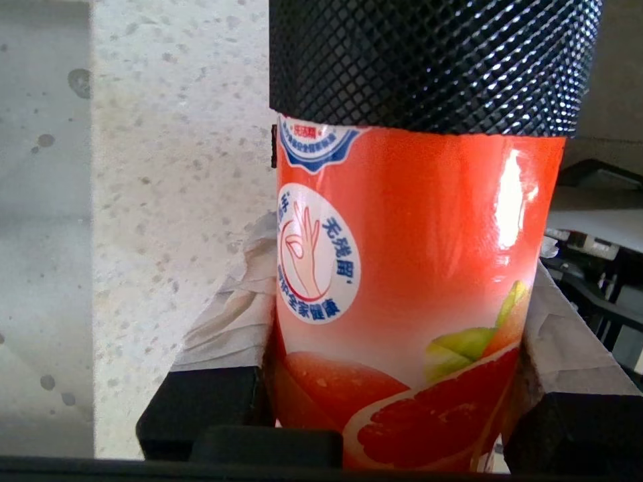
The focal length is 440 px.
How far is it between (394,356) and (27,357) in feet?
1.451

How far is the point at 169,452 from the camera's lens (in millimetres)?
73

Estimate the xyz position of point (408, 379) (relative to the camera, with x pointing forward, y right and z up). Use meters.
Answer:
(0.080, 0.016, -0.026)

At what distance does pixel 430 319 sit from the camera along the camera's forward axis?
76mm

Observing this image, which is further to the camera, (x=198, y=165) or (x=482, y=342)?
(x=198, y=165)

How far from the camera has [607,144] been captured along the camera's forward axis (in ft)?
2.739

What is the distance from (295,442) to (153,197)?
145 millimetres

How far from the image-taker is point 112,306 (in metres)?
0.186

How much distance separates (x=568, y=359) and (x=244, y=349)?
66 mm

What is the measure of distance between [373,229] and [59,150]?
0.408 meters

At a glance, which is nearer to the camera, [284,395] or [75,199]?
[284,395]

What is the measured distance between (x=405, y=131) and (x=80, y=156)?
40.2 centimetres

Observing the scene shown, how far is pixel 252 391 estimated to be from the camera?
81 millimetres

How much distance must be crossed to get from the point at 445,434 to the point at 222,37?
165 millimetres

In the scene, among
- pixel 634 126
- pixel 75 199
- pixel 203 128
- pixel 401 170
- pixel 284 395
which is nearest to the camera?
pixel 401 170

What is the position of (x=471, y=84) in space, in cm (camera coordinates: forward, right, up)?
(6.3, 2.2, 2.3)

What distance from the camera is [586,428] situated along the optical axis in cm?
7.1

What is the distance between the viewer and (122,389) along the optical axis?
0.613 ft

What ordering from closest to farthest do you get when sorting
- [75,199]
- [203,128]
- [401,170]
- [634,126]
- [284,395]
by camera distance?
1. [401,170]
2. [284,395]
3. [203,128]
4. [75,199]
5. [634,126]

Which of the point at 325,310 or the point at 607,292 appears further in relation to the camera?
the point at 607,292

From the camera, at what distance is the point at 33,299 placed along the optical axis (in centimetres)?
40.3

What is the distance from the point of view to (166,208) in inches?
7.30

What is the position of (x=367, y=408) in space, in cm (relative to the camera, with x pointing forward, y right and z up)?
(8.3, 0.9, -3.2)
